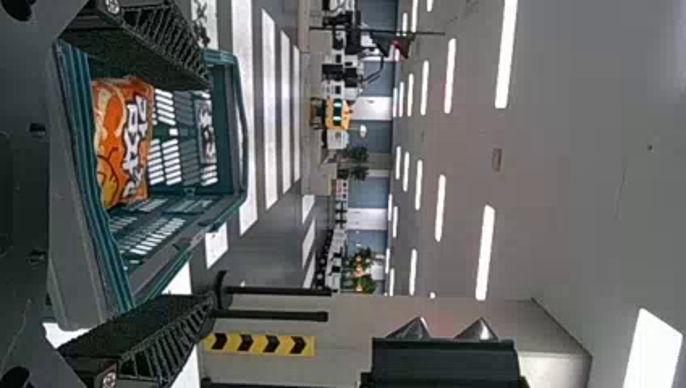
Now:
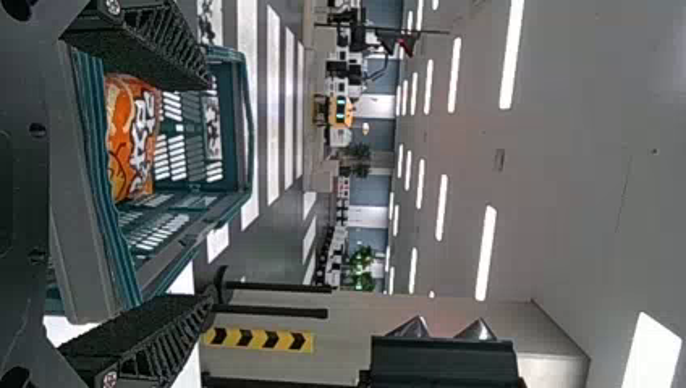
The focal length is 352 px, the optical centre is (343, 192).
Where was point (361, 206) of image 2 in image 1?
[360, 208]
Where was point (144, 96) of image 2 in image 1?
[136, 100]
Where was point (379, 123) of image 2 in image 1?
[376, 125]
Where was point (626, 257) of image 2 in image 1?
[625, 254]
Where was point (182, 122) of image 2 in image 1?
[175, 125]
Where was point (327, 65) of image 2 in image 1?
[323, 68]
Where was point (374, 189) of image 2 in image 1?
[373, 191]
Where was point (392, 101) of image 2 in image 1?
[388, 102]
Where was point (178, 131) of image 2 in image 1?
[172, 135]
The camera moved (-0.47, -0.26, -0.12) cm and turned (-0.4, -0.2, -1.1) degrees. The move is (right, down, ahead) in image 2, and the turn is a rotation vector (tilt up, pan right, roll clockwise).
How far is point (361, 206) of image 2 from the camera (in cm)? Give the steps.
In image 1: (360, 208)
Lens distortion: small
Corrected for the turn = (360, 208) rotated by (0.4, 0.2, 1.1) degrees = (361, 206)
Shift in x = 361 − 361 = 0 px, too small to triangulate
Estimated depth ≈ 1096.5 cm
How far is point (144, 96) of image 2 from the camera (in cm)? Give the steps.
In image 1: (136, 100)
Lens distortion: small
Corrected for the turn = (136, 100) rotated by (0.4, 0.2, 1.1) degrees = (139, 94)
Shift in x = 139 − 144 = -5 px, too small to triangulate
Estimated depth ≈ 38.8 cm
